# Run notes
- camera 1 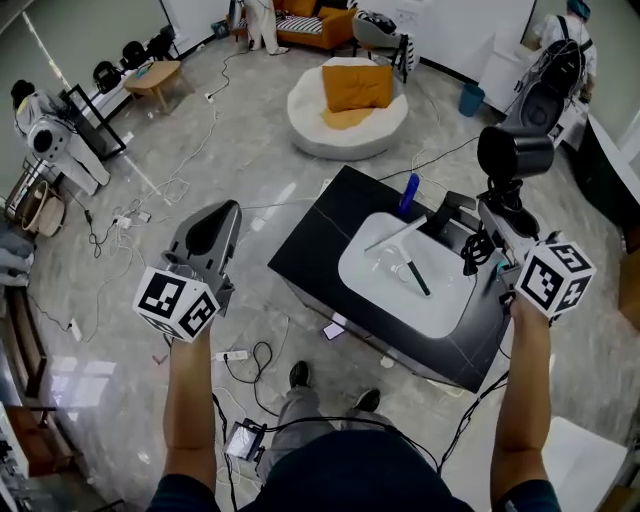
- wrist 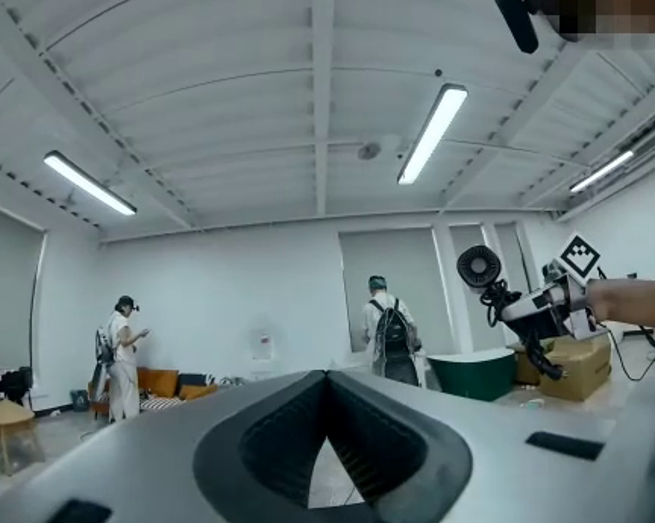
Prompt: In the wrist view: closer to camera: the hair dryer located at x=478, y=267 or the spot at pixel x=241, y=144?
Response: hair dryer located at x=478, y=267

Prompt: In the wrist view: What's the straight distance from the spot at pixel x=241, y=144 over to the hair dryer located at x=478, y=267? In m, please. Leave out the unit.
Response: 2.21

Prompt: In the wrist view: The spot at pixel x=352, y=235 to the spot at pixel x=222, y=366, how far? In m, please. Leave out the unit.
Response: 2.57

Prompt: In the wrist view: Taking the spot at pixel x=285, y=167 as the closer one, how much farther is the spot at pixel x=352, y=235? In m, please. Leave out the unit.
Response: 0.98

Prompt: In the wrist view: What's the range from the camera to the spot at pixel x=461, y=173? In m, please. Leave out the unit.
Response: 2.65

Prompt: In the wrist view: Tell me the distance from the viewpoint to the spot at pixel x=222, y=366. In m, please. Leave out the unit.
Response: 2.72

